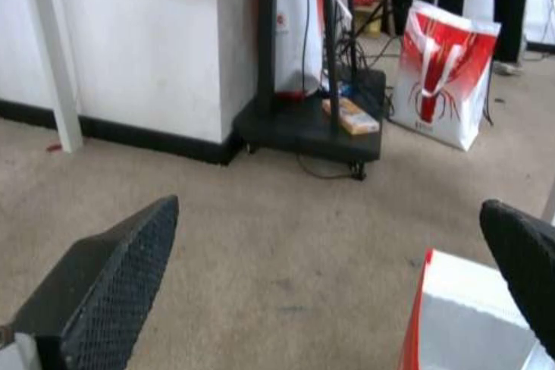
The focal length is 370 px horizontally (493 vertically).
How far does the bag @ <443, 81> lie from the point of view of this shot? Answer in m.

1.167 m

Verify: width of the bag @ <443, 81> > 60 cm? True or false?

false

